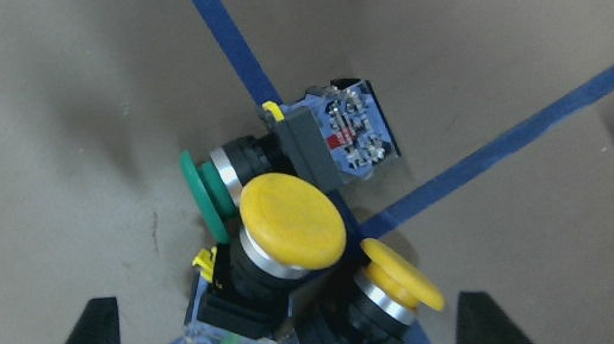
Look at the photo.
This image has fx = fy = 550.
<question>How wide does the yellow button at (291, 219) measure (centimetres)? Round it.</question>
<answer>4</answer>
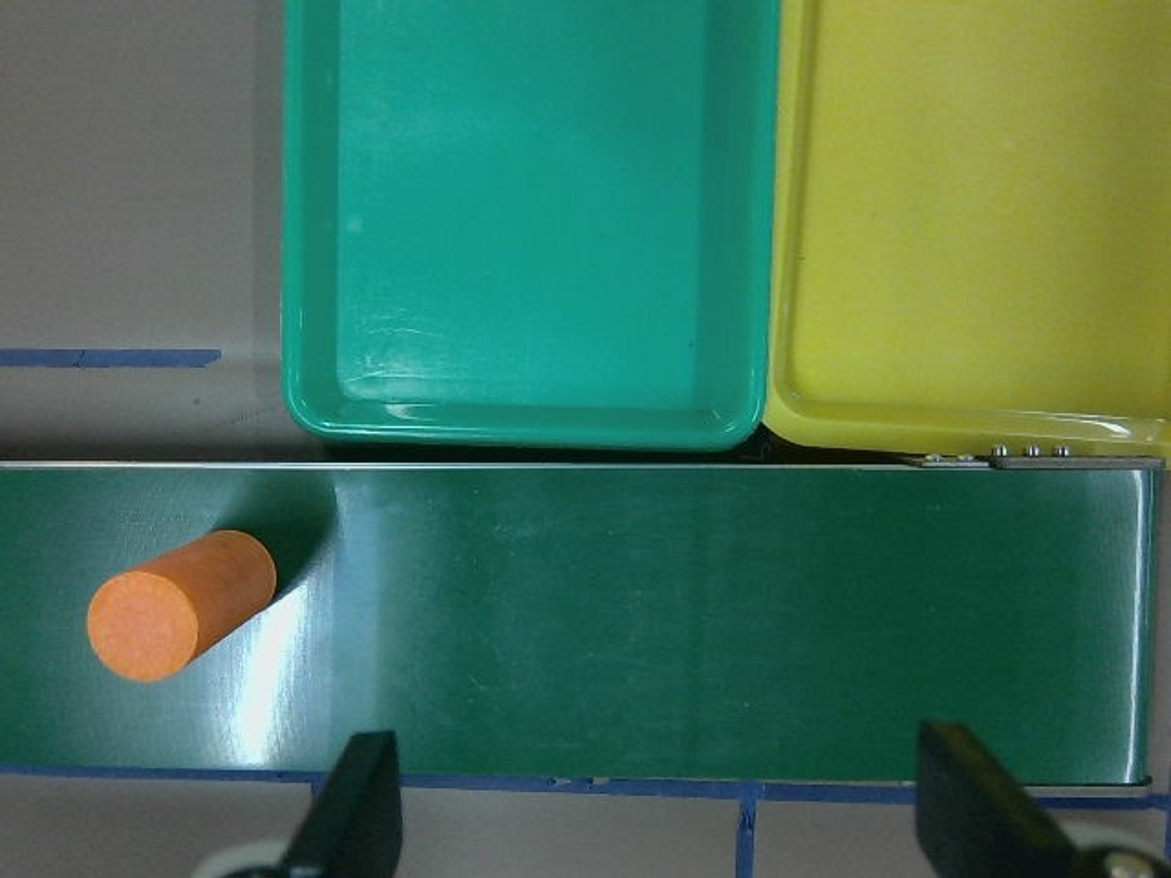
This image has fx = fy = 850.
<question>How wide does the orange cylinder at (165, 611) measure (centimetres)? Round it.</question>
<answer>4</answer>
